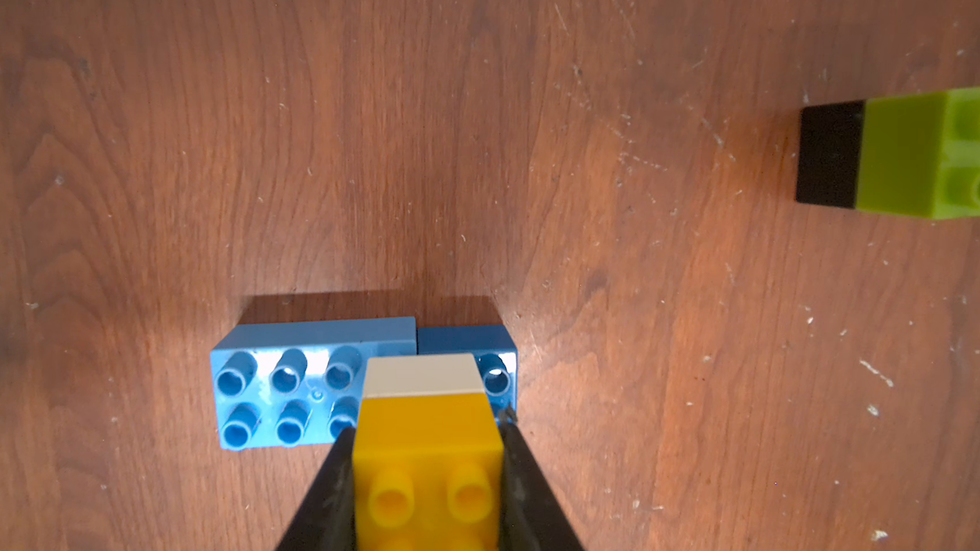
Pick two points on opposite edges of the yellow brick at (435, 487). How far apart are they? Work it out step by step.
True span ~ 2.8 cm
Edge pixels: (355, 487), (498, 487)
Span in the image = 498 - 355 = 143 px
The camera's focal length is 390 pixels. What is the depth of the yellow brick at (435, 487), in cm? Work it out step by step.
Depth = focal length * true span / span in the image = 390 * 2.8 / 143 = 7.6 cm
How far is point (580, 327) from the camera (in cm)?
14.4
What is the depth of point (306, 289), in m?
0.135
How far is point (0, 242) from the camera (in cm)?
12.5
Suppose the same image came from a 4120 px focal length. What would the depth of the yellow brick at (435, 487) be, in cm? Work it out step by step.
Depth = focal length * true span / span in the image = 4120 * 2.8 / 143 = 80.7 cm
